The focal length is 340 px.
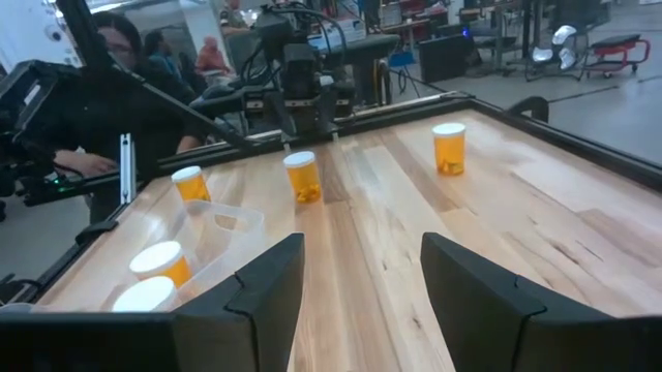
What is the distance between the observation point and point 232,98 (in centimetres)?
119.9

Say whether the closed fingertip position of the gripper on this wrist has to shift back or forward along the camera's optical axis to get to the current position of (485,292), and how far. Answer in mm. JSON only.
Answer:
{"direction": "back", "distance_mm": 40}

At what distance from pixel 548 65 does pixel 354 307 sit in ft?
14.307

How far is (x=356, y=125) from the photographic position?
0.749 meters

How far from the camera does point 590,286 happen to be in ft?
0.895

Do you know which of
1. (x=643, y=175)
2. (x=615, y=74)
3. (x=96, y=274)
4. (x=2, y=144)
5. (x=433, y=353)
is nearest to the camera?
(x=433, y=353)

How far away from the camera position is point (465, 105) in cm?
75.1

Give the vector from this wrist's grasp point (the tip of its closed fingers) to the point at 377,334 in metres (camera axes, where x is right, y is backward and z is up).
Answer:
(0.026, -0.164, -0.100)

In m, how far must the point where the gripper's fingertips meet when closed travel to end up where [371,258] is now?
0.258

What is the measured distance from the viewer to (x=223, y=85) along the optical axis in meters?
1.271

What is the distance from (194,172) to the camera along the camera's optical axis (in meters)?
0.521

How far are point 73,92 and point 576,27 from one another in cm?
452.6

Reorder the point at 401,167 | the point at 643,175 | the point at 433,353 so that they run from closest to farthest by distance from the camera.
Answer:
the point at 433,353
the point at 643,175
the point at 401,167

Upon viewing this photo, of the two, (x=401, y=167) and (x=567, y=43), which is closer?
(x=401, y=167)

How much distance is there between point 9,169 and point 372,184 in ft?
2.413

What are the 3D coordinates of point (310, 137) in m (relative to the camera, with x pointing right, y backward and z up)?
(-0.048, -0.740, 0.113)

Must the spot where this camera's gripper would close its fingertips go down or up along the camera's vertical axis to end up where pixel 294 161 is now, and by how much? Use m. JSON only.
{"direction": "up", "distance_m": 0.058}

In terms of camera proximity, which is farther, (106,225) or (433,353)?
(106,225)

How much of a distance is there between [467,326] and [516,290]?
17 mm

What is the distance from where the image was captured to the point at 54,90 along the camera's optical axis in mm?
782

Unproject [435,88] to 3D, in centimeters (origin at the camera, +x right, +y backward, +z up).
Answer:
(117.0, -379.9, 114.6)

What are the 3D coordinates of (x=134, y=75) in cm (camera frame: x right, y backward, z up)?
(-39.6, -66.8, 22.8)

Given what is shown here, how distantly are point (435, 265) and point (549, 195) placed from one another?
37.9 cm

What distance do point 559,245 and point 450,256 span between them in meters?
0.304

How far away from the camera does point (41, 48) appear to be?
3.625m

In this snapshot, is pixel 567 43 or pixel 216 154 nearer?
pixel 216 154

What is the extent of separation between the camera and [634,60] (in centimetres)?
342.6
